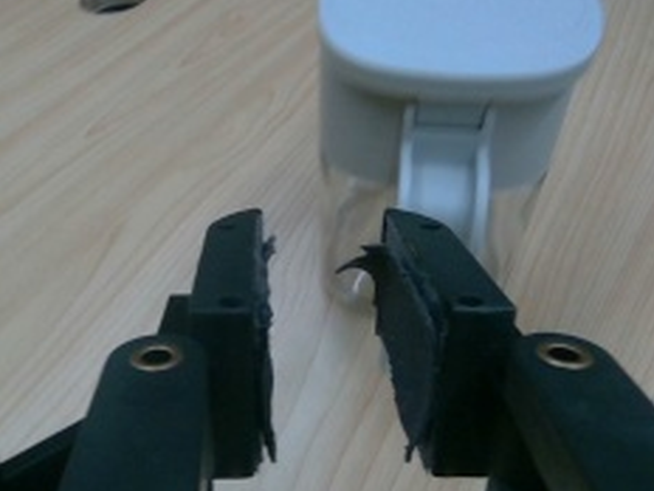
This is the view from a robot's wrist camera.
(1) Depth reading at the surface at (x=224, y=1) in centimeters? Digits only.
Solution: 42
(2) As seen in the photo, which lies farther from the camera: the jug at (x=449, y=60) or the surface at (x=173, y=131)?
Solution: surface at (x=173, y=131)
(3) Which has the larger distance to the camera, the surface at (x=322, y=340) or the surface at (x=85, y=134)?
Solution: surface at (x=85, y=134)
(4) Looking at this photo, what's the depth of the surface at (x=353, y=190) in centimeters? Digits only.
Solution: 19
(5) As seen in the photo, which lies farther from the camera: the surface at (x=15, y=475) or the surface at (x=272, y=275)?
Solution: surface at (x=272, y=275)
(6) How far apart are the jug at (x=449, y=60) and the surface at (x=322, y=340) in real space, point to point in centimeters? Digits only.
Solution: 12
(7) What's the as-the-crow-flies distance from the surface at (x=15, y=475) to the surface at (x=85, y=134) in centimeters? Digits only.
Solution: 29
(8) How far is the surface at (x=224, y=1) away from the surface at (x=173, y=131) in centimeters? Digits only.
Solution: 14
